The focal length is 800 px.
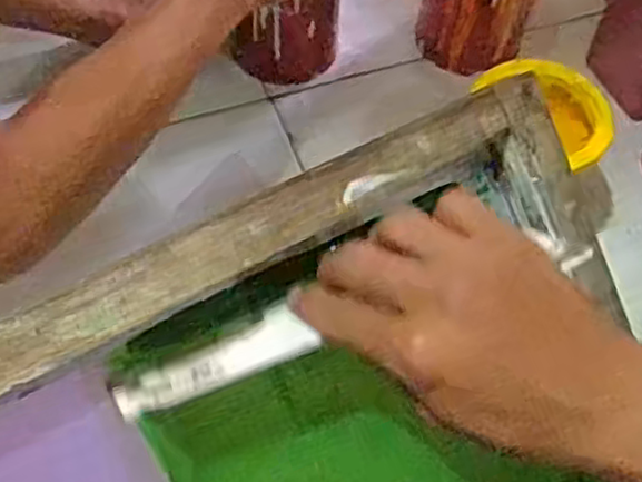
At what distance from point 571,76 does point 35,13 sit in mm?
477

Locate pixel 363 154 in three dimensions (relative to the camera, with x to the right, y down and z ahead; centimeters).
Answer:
(2.1, -4.2, 39.0)

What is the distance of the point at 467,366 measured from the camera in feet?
0.992

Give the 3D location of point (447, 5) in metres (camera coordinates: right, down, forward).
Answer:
(0.117, -0.218, 0.733)

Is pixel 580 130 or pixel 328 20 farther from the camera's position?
pixel 328 20

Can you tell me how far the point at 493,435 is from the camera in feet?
1.004

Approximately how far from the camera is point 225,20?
1.864 feet

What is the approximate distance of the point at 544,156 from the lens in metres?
0.422

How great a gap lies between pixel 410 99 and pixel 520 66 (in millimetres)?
155

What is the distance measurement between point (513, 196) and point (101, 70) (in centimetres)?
26.3

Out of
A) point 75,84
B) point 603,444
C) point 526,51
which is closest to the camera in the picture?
point 603,444

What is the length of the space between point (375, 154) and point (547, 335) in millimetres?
131

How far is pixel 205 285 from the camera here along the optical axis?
365mm

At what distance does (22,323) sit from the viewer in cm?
34.1

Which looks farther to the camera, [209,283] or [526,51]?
[526,51]

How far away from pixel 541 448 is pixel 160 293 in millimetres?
173

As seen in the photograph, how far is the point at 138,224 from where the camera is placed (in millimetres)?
719

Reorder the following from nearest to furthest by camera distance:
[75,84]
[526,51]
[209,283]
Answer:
[209,283] < [75,84] < [526,51]

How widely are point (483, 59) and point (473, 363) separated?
1.746 feet

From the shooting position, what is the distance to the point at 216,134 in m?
0.772

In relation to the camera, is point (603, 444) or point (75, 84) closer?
point (603, 444)

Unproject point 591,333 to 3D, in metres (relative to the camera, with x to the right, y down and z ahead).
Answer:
(0.104, 0.035, 0.306)

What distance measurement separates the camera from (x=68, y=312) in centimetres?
34.7
